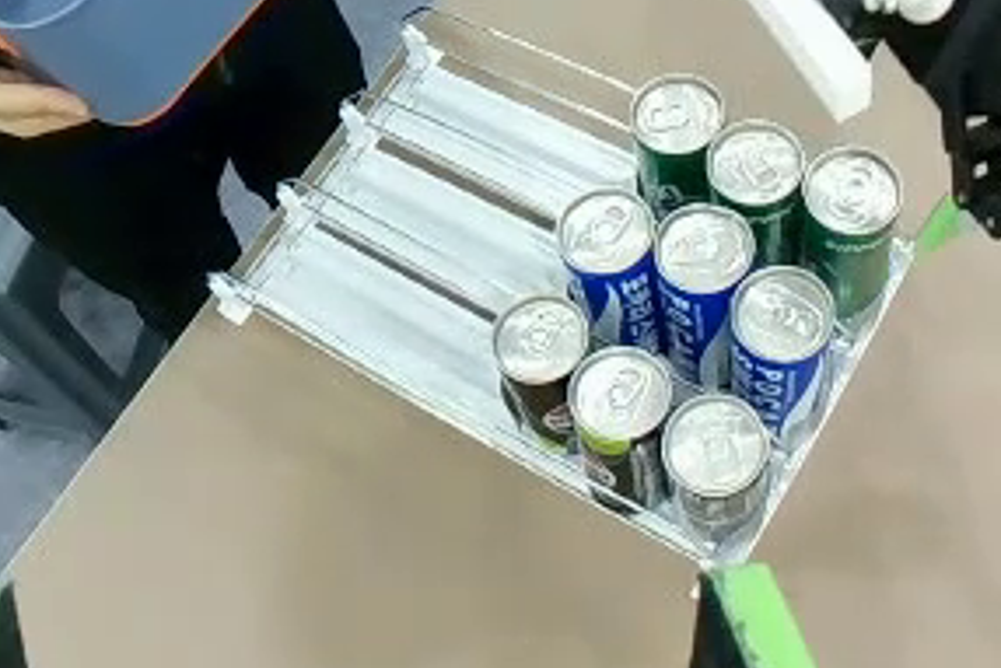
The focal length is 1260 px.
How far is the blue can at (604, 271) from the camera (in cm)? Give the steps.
True size ≈ 4.3 cm
Endpoints: (570, 273), (653, 269)
Size in the image = √((653 - 570)² + (273 - 269)²) = 83 px
Distance from the camera = focal length × true size / size in the image = 1260 × 4.3 / 83 = 65.3 cm
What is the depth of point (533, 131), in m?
0.845
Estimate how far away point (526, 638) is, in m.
0.686
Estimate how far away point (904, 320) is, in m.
0.713
